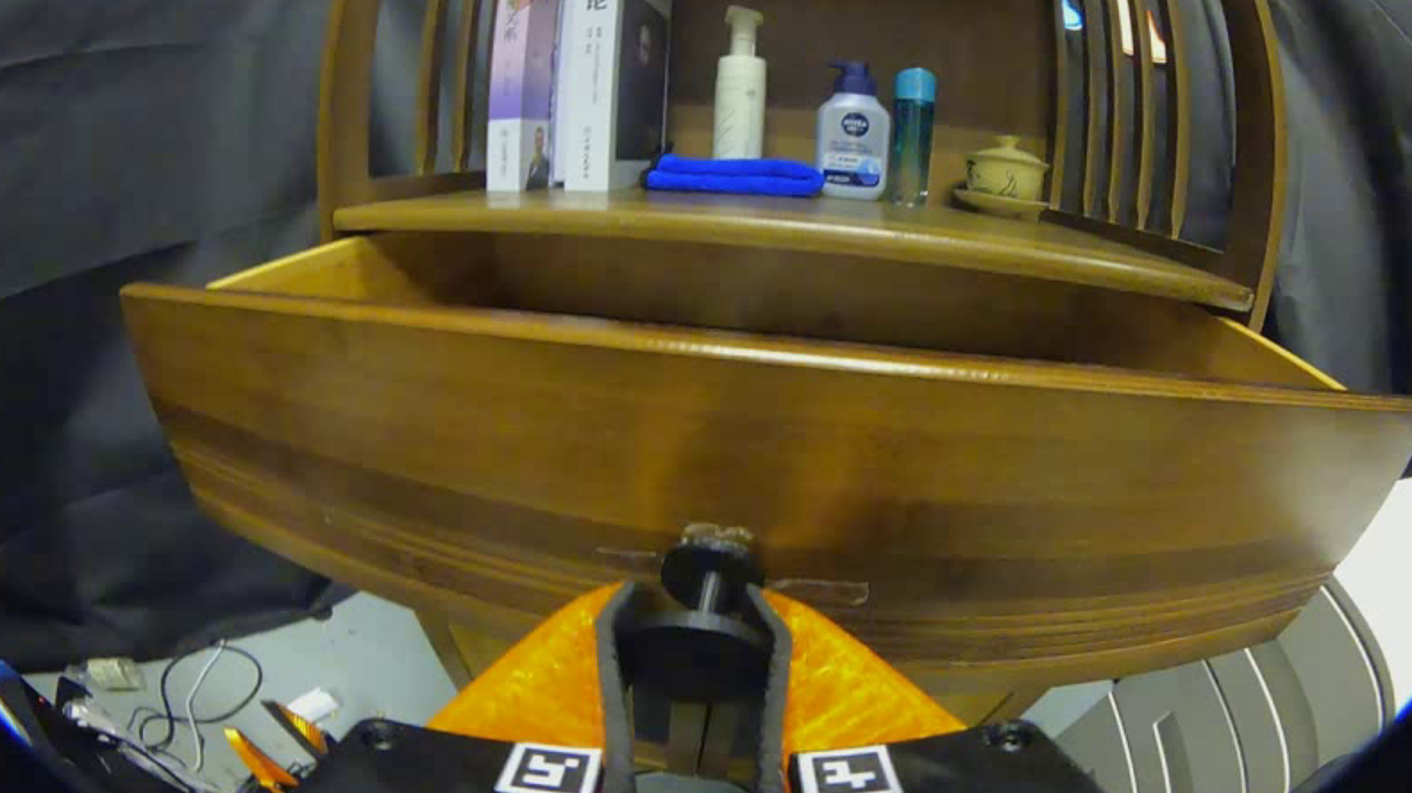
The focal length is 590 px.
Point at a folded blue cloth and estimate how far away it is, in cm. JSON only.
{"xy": [731, 174], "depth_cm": 42.2}
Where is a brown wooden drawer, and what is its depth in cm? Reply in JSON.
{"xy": [781, 449], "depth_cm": 13.6}
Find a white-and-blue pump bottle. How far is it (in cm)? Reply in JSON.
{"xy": [853, 133], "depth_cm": 43.7}
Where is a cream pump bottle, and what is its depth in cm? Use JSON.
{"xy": [740, 86], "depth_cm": 44.6}
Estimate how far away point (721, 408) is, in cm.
13.4
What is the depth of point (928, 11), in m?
0.47
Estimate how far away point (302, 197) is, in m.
0.68
